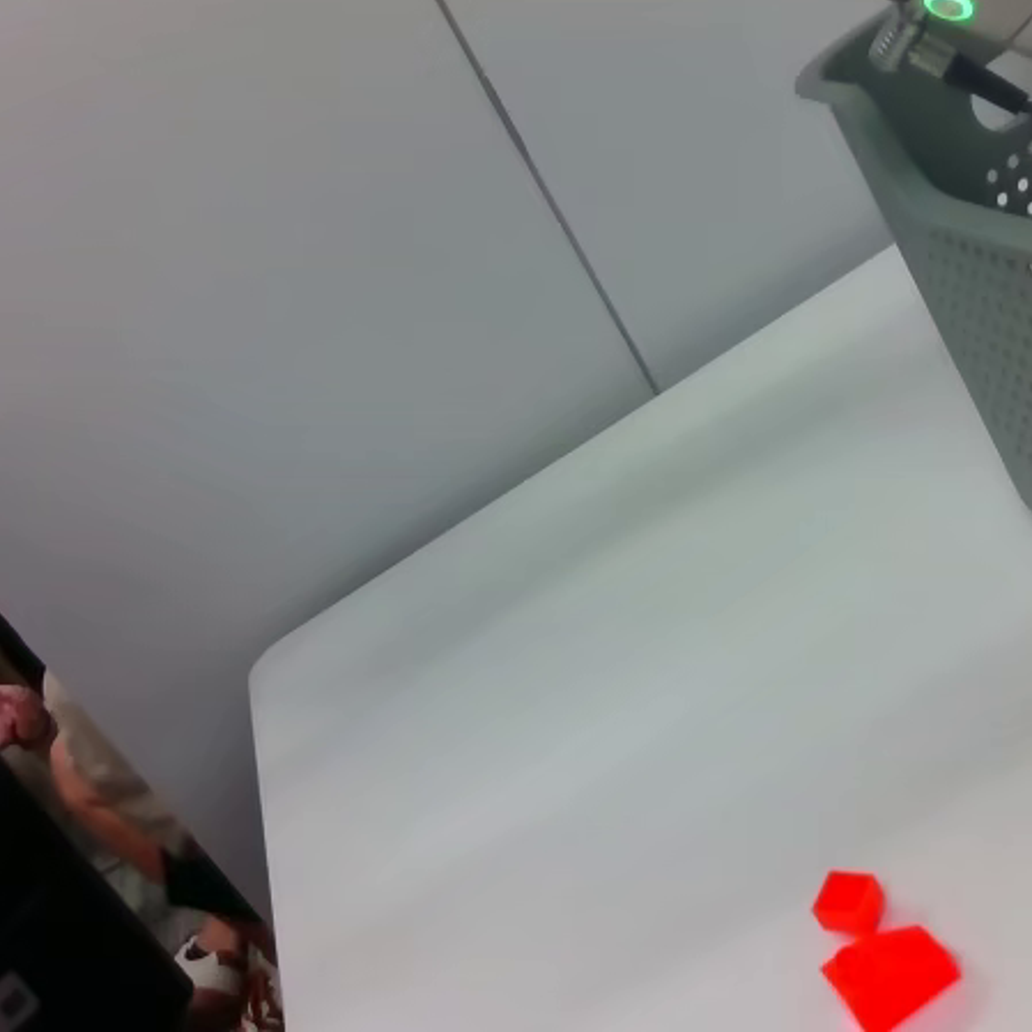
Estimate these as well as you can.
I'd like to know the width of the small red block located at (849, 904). Just about 2 centimeters.
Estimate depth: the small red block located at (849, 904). Depth: 42 centimeters.
